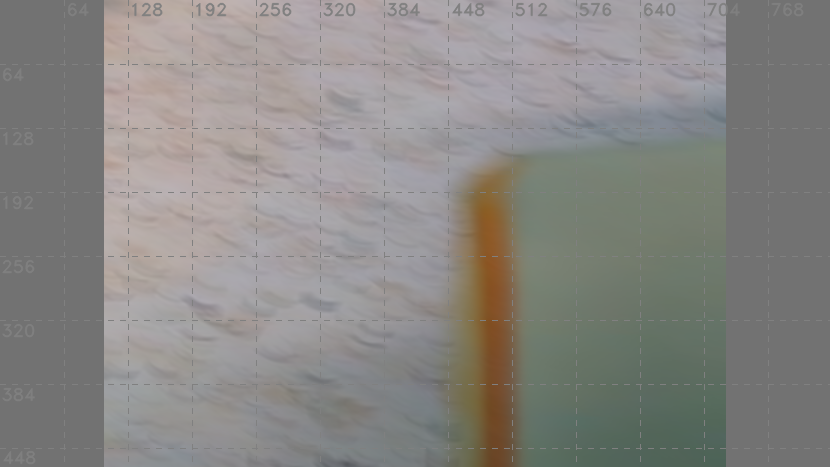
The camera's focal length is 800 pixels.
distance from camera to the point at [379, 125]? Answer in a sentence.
The depth is 0.187m.
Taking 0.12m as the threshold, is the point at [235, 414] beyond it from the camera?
yes
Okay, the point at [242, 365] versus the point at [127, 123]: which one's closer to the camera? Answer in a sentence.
The point at [242, 365] is nearer the lens.
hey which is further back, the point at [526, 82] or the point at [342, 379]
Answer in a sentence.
That's the point at [526, 82].
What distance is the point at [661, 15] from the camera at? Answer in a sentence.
It's roughly 0.184m from the lens.
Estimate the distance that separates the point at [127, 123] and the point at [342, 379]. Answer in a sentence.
It comes to 0.092m.
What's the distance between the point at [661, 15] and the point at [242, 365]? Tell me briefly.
Straight line: 0.123m.
